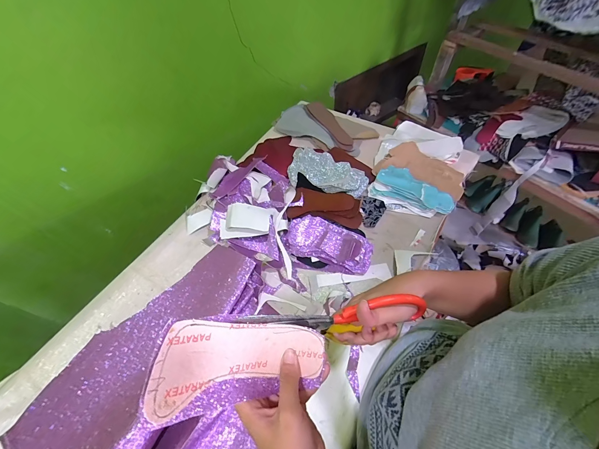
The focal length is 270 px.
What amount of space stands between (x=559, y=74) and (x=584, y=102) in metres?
0.262

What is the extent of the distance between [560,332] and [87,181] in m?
1.222

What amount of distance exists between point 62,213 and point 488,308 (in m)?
1.240

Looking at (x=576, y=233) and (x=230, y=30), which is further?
(x=576, y=233)

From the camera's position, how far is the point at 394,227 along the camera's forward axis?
27.23 inches

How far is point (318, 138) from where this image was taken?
2.828ft

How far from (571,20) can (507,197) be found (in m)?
0.530

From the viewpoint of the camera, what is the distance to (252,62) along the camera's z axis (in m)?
1.028

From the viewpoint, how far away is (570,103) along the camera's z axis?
98.6 centimetres

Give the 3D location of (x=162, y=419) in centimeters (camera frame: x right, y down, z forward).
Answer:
(-10.4, 14.8, 20.6)

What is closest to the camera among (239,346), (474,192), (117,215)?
(239,346)

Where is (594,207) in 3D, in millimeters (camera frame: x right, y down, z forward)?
(911, -53, 844)

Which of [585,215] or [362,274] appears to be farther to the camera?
[585,215]

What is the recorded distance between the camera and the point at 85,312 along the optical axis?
0.604m

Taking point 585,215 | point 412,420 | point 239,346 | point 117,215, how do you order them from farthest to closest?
point 117,215, point 585,215, point 412,420, point 239,346

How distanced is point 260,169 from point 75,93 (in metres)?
0.682

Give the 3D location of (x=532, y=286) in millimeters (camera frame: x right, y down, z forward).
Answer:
(261, 69, 306)

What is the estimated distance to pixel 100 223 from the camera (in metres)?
1.053

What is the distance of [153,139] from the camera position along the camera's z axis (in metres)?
1.054

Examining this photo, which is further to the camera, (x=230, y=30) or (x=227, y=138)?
(x=227, y=138)

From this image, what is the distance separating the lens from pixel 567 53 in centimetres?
96.0

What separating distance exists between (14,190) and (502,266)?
2.033 m

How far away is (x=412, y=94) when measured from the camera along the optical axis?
1089 millimetres
